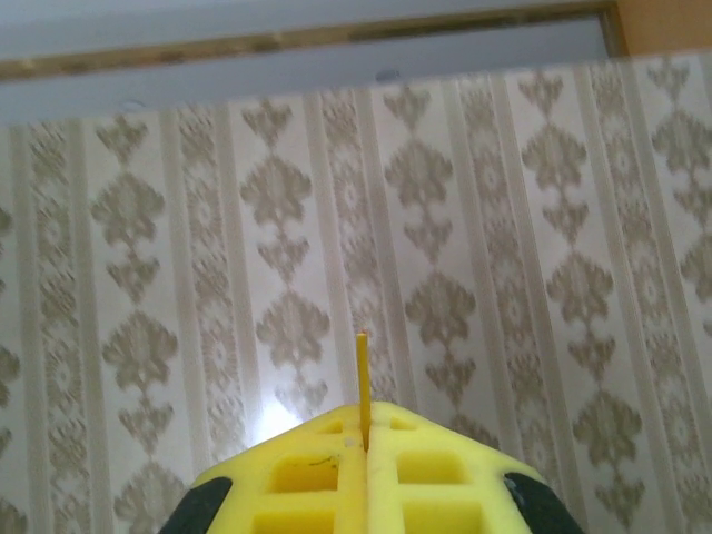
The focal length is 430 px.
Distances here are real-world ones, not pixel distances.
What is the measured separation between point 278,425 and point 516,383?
226mm

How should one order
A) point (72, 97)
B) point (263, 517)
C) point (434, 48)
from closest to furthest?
point (263, 517) < point (72, 97) < point (434, 48)

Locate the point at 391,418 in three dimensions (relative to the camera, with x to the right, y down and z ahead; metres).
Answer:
(0.006, 0.029, 0.084)

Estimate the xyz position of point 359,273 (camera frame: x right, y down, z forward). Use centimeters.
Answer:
(0.0, 0.5, 41.4)

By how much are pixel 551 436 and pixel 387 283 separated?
0.692ft

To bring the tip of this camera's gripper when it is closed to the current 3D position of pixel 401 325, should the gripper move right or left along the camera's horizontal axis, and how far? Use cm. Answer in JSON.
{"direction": "right", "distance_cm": 3.7}

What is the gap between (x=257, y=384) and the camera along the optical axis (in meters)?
0.398

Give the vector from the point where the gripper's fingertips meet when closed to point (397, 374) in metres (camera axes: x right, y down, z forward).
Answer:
(0.034, 0.065, 0.311)

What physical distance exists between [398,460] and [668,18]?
91.75 inches

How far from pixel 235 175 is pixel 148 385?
0.211 metres

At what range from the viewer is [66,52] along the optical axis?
1768mm

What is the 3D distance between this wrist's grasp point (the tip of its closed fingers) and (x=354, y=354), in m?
0.315

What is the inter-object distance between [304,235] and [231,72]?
175.1cm

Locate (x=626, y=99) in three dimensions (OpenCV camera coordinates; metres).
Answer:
(0.279, -0.176, 0.449)

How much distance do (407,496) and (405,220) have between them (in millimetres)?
372

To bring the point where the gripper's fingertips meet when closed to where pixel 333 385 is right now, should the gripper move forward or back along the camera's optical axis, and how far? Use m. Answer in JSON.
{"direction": "forward", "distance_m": 0.307}

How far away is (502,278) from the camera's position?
1.379 feet

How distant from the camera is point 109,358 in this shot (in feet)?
1.291

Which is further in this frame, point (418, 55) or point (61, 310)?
point (418, 55)

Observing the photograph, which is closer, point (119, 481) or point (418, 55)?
point (119, 481)

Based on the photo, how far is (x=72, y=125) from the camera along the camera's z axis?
415 millimetres

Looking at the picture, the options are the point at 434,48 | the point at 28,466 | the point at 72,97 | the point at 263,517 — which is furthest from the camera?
the point at 434,48

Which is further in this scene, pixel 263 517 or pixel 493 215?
pixel 493 215

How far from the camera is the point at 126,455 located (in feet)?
1.261

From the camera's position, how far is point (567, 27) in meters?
2.102

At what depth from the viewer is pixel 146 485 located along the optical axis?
38.2cm

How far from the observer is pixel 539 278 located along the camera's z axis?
1.385ft
